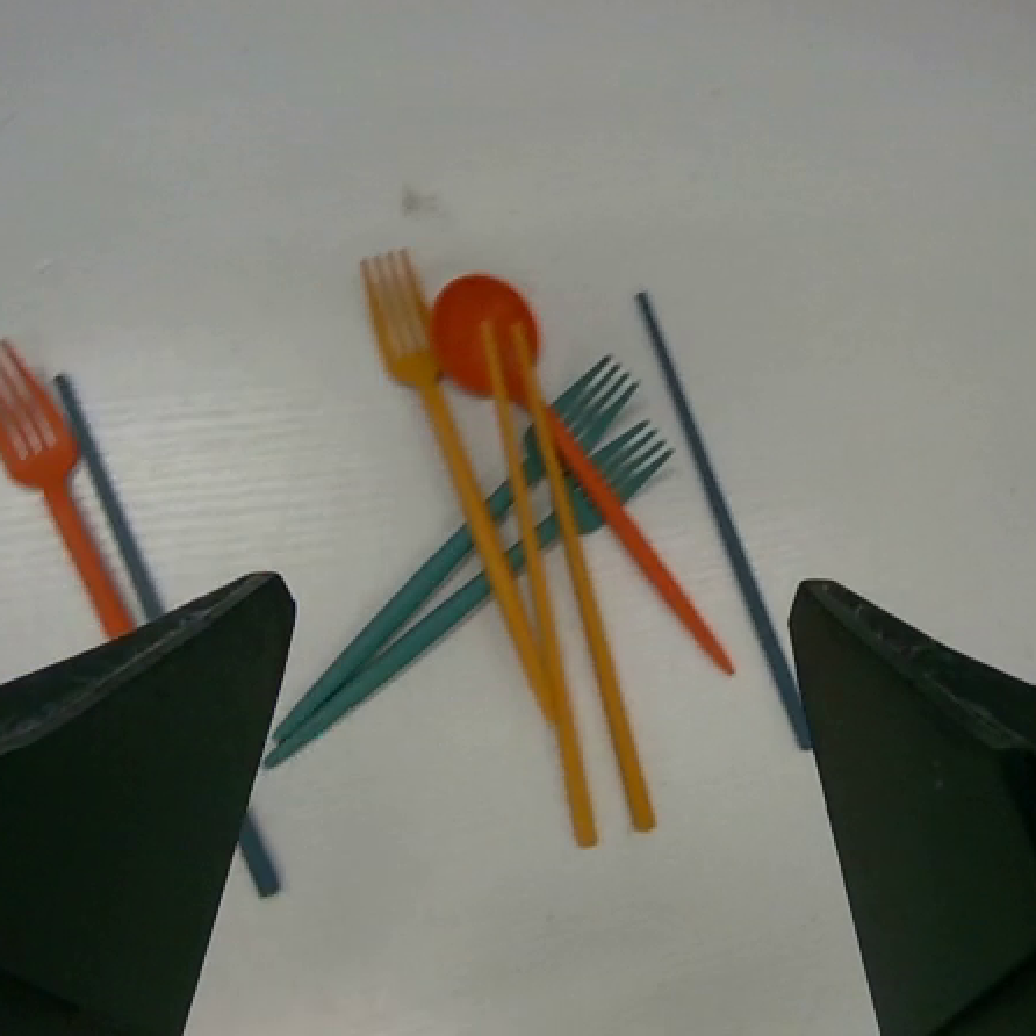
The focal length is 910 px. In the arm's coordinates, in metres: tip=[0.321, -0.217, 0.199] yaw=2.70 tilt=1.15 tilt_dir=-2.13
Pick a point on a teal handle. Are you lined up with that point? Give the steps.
Teal handle: at (426, 581)
Spot straight below the gripper: (429, 663)
Gap right in the image ~ -0.002 m
Gap up in the image ~ 0.028 m
Image right, in the arm's axes = (cos(yaw), sin(yaw)) = (cos(2.70), sin(2.70)) = (-0.904, 0.427)
Image up, in the arm's axes = (-sin(yaw), cos(yaw)) = (-0.427, -0.904)
Move = gap right * image right + gap up * image up = -0.002 * (-0.904, 0.427) + 0.028 * (-0.427, -0.904) = (-0.010, -0.026) m
Goal = tip + move = (0.321, -0.217) + (-0.010, -0.026) = (0.311, -0.243) m
Distance to move = sqrt((-0.010)**2 + (-0.026)**2) = 0.028 m
Lined up (within 0.02 m)? 0.028 >= 0.02, so no
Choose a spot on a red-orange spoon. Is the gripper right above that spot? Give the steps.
Red-orange spoon: at (477, 298)
Spot straight below the gripper: (429, 663)
Gap right in the image ~ 0.010 m
Gap up in the image ~ 0.130 m
Image right, in the arm's axes = (cos(yaw), sin(yaw)) = (cos(2.70), sin(2.70)) = (-0.904, 0.427)
Image up, in the arm's axes = (-sin(yaw), cos(yaw)) = (-0.427, -0.904)
Move = gap right * image right + gap up * image up = 0.010 * (-0.904, 0.427) + 0.130 * (-0.427, -0.904) = (-0.065, -0.113) m
Goal = tip + move = (0.321, -0.217) + (-0.065, -0.113) = (0.256, -0.330) m
Distance to move = sqrt((-0.065)**2 + (-0.113)**2) = 0.130 m
Lined up (within 0.02 m)? 0.130 >= 0.02, so no
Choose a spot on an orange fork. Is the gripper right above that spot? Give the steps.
Orange fork: at (22, 419)
Spot straight below the gripper: (429, 663)
Gap right in the image ~ -0.138 m
Gap up in the image ~ 0.076 m
Image right, in the arm's axes = (cos(yaw), sin(yaw)) = (cos(2.70), sin(2.70)) = (-0.904, 0.427)
Image up, in the arm's axes = (-sin(yaw), cos(yaw)) = (-0.427, -0.904)
Move = gap right * image right + gap up * image up = -0.138 * (-0.904, 0.427) + 0.076 * (-0.427, -0.904) = (0.092, -0.128) m
Goal = tip + move = (0.321, -0.217) + (0.092, -0.128) = (0.413, -0.345) m
Distance to move = sqrt(0.092**2 + (-0.128)**2) = 0.158 m
Lined up (within 0.02 m)? 0.158 >= 0.02, so no
